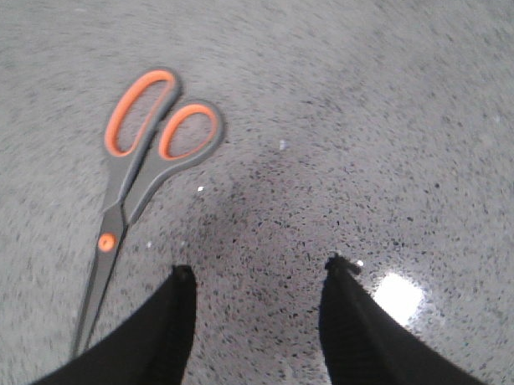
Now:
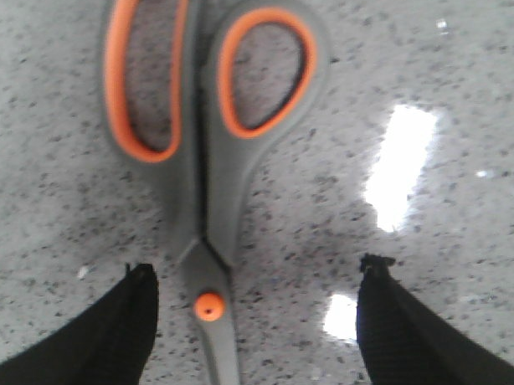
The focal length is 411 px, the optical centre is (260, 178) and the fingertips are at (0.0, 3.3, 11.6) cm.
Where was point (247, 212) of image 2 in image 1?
[151, 200]
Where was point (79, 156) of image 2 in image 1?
[84, 143]
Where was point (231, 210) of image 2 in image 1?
[142, 193]
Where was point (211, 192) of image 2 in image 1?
[137, 180]
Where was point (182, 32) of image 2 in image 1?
[159, 102]
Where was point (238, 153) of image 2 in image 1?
[158, 165]
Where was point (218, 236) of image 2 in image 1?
[129, 205]
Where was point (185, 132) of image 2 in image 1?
[138, 146]
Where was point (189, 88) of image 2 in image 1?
[151, 127]
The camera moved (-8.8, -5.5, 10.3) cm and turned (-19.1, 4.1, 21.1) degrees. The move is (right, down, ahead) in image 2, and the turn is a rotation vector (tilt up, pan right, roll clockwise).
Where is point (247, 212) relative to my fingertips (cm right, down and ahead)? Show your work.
Same point in image 1: (151, 200)
Lens distortion: small
Corrected for the turn = (151, 200) rotated by (19.1, -4.1, -21.1) degrees = (107, 108)
Shift in x = 107 − 247 = -140 px
Pixels from centre = 107 − 260 = -153 px
Depth = (focal length × move right − pixels from centre × move ahead) / shift = (411 × (-8.8) − (-153) × 10.3) / (-140) = (-3616.8 − (-1575.9)) / (-140) = -2040.9 / (-140) = 14.6 cm
Right of the camera = (x − centre x) × depth / focal length = (247 − 260) × 14.6 / 411 = -0.5 cm
Down from the camera = (y − centre y) × depth / focal length = (212 − 178) × 14.6 / 411 = 1.2 cm
From the fingertips = (right, down, depth) − fingertips = (-0.5, 1.2, 14.6) − (0.0, 3.3, 11.6) = (-0.5, -2.1, 3.0) cm
Between the fingers? no
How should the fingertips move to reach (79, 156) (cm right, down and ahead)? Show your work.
Same point in image 1: (84, 143)
Lens distortion: small
Corrected for the turn = (84, 143) rotated by (19.1, -4.1, -21.1) degrees = (9, 76)
Shift in y = 76 − 156 = -80 px
Pixels from centre = 76 − 178 = -102 px
Depth = (focal length × move down − pixels from centre × move ahead) / shift = (411 × (-5.5) − (-102) × 10.3) / (-80) = (-2260.5 − (-1050.6)) / (-80) = -1209.9 / (-80) = 15.1 cm
Right of the camera = (x − centre x) × depth / focal length = (79 − 260) × 15.1 / 411 = -6.6 cm
Down from the camera = (y − centre y) × depth / focal length = (156 − 178) × 15.1 / 411 = -0.8 cm
From the fingertips = (right, down, depth) − fingertips = (-6.6, -0.8, 15.1) − (0.0, 3.3, 11.6) = (-6.6, -4.1, 3.5) cm
Between the fingers? no
